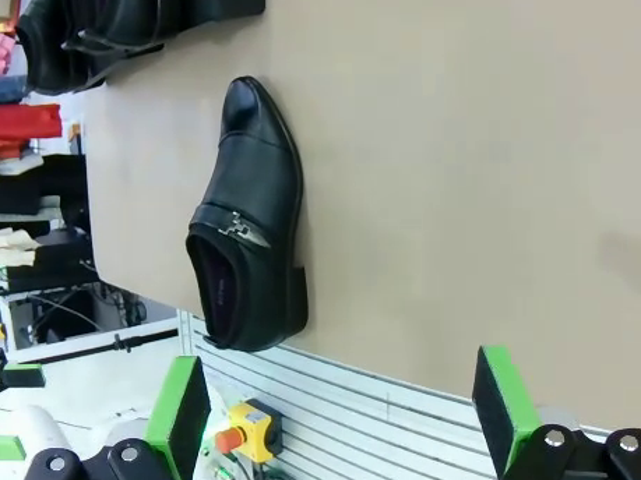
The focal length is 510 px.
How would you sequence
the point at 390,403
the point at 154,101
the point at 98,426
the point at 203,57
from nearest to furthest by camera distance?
the point at 203,57, the point at 390,403, the point at 154,101, the point at 98,426

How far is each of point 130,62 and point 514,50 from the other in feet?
2.035

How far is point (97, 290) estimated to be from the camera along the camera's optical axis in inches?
127.29

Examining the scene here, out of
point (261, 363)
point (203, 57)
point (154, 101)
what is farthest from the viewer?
point (261, 363)

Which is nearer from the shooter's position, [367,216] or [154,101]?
[367,216]

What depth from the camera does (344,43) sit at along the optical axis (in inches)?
17.23

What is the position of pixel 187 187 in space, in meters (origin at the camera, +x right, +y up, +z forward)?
(-0.174, 0.067, 0.648)

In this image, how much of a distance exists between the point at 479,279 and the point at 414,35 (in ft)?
0.663

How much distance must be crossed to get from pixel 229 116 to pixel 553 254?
13.50 inches

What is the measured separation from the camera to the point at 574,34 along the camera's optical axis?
0.295 m

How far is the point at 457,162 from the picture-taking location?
376mm

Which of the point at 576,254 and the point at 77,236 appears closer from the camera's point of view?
the point at 576,254

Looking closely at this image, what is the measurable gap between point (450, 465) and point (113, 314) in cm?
292.1

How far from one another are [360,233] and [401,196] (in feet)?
0.186

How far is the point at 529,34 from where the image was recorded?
1.041ft

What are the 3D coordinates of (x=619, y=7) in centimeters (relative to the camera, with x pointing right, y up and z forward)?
(19.6, 15.1, 26.8)

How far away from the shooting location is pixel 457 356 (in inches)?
15.65

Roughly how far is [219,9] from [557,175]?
35.4 cm

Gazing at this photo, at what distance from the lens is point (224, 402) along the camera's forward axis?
0.893 meters

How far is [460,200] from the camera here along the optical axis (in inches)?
14.91

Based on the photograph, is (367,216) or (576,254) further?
(367,216)

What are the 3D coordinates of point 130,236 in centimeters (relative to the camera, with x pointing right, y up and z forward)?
(-30.8, 0.4, 78.9)

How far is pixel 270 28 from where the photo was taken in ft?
1.645
